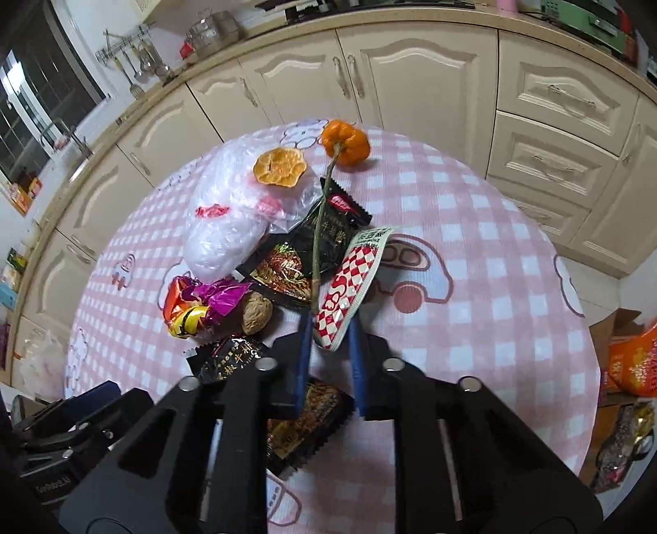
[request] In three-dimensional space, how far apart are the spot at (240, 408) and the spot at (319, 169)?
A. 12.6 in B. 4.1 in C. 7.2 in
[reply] C
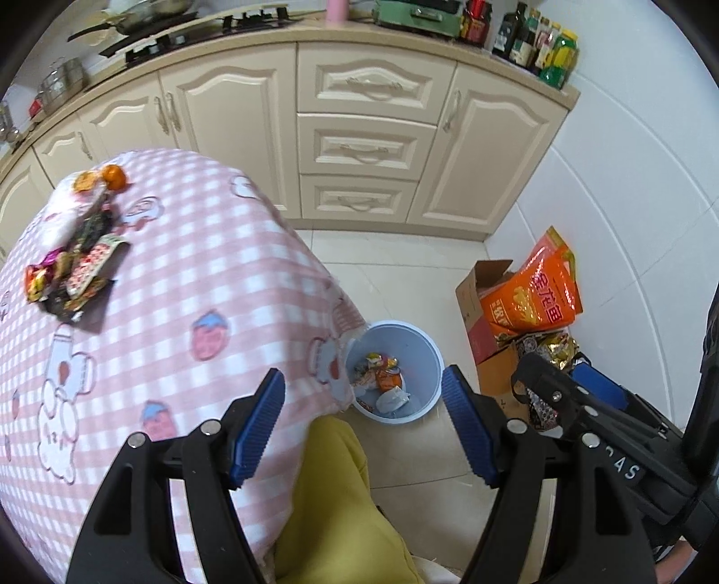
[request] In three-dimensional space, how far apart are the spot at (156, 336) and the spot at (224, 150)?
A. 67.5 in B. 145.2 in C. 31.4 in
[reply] C
